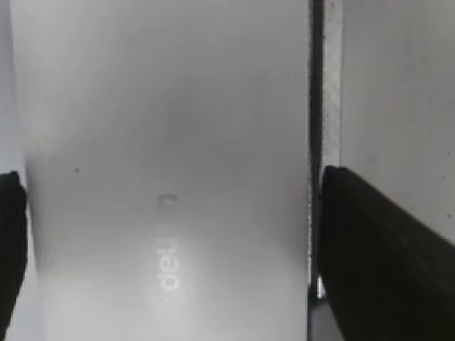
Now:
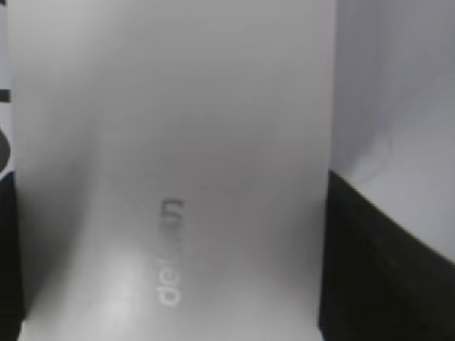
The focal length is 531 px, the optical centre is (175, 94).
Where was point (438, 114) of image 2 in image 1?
out of view
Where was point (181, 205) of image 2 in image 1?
moved
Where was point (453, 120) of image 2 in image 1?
out of view
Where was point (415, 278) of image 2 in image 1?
on the gripper
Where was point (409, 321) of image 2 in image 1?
on the gripper
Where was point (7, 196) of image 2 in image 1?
on the gripper
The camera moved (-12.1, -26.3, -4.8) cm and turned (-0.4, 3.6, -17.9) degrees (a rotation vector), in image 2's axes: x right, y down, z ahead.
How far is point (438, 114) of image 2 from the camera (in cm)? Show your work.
In image 1: out of view, so can't triangulate
Depth by eye ≈ 14.3 cm
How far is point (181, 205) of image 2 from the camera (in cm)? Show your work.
In image 1: it moved, so can't triangulate
Depth by eye ≈ 10.3 cm
